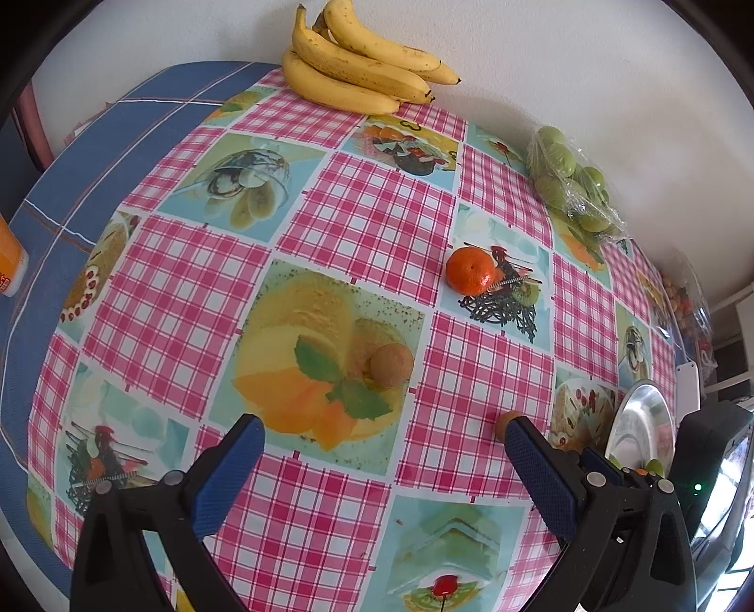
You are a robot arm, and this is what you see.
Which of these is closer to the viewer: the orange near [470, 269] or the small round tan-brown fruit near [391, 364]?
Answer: The small round tan-brown fruit.
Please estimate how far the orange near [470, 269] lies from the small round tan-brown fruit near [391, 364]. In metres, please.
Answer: 0.091 metres.
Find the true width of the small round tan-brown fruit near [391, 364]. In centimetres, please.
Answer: 2.5 centimetres.
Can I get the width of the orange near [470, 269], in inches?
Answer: 1.4 inches.
